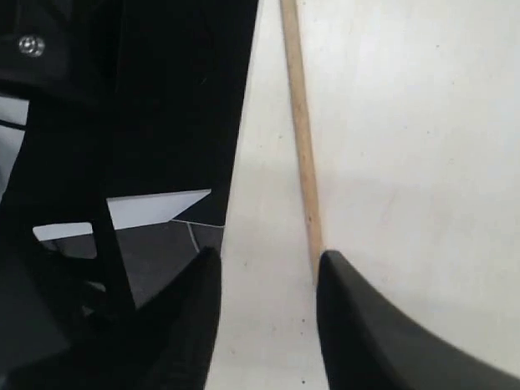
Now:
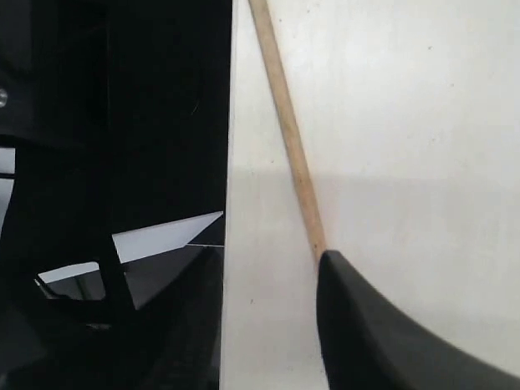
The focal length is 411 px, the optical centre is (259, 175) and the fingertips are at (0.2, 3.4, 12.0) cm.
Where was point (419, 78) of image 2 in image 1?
[423, 74]
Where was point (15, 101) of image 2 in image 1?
[49, 52]
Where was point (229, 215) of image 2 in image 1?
[232, 201]
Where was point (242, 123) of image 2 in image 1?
[256, 98]
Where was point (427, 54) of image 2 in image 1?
[434, 52]
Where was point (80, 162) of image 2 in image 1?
[86, 122]
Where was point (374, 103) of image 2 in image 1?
[380, 95]
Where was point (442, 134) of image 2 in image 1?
[439, 133]
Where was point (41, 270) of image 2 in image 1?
[39, 223]
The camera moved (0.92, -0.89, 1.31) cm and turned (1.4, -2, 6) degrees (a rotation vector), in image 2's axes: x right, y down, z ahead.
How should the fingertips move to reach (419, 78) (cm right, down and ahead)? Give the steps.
Match in image 1: (423, 74)
Lens distortion: small, but there's too little parallax to triangulate reliably
Depth ≈ 17.0 cm
Right of the camera = (x − centre x) × depth ÷ focal length = (419 − 259) × 17.0 ÷ 411 = 6.6 cm
Down from the camera = (y − centre y) × depth ÷ focal length = (78 − 175) × 17.0 ÷ 411 = -4.0 cm
From the fingertips = (right, down, depth) − fingertips = (6.6, -4.0, 17.0) − (0.2, 3.4, 12.0) = (6.4, -7.4, 5.0) cm
Would closing now pinch that exact spot? no
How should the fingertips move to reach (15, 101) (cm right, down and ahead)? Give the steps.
Match in image 1: (49, 52)
Lens distortion: small
Corrected for the turn = (49, 52) rotated by (-1.4, 2, -6) degrees = (57, 86)
Parallax in x = 57 − 15 = 42 px
Pixels from centre = 57 − 259 = -202 px
Depth = (focal length × move right − pixels from centre × move ahead) ÷ parallax = (411 × 0.92 − (-202) × 1.31) ÷ 42 = (378.12 − (-264.62)) ÷ 42 = 642.74 ÷ 42 = 15.3 cm
Right of the camera = (x − centre x) × depth ÷ focal length = (15 − 259) × 15.3 ÷ 411 = -9.1 cm
Down from the camera = (y − centre y) × depth ÷ focal length = (101 − 175) × 15.3 ÷ 411 = -2.8 cm
From the fingertips = (right, down, depth) − fingertips = (-9.1, -2.8, 15.3) − (0.2, 3.4, 12.0) = (-9.3, -6.2, 3.3) cm
Would closing now pinch that exact spot? no
